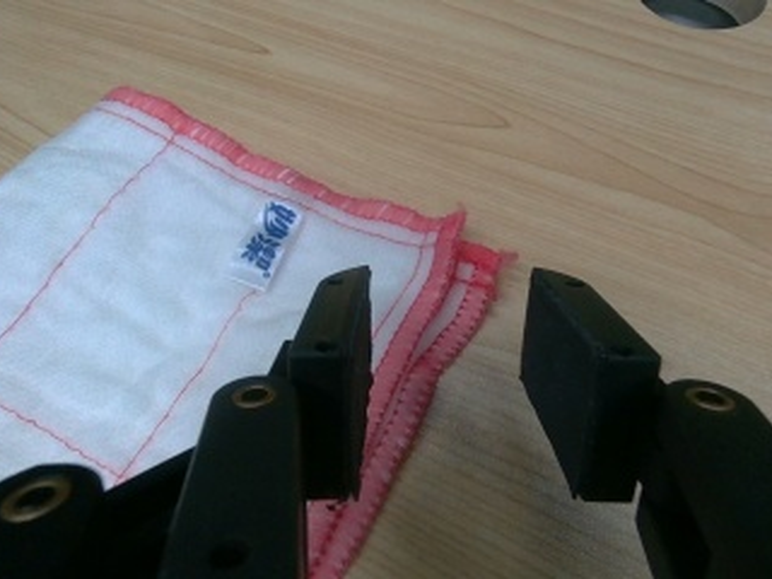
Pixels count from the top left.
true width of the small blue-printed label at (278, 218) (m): 0.01
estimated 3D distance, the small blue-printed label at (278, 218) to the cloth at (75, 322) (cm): 6
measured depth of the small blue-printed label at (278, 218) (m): 0.15
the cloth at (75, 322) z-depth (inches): 5
